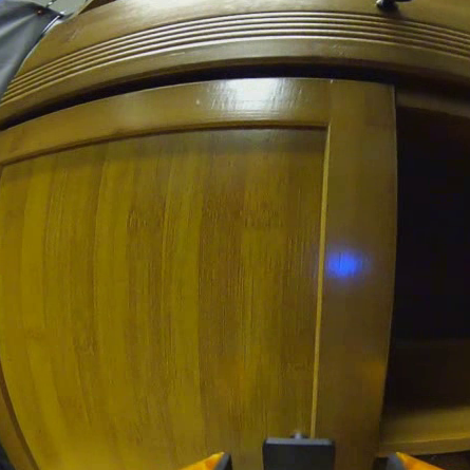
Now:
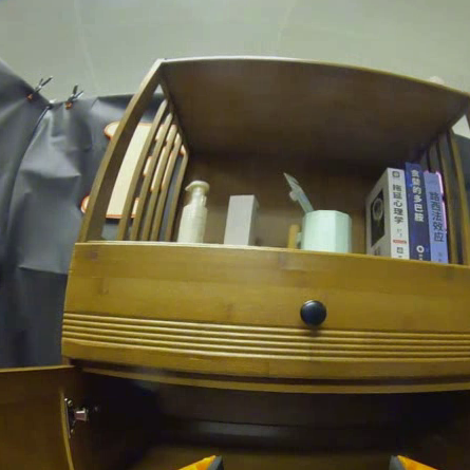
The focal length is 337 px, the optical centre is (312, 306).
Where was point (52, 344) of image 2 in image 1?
hidden
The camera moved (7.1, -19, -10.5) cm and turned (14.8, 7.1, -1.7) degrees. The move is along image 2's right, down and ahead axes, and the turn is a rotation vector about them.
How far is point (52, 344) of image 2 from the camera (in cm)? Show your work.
Match in image 1: hidden, so can't triangulate
Depth by eye ≈ 53.3 cm
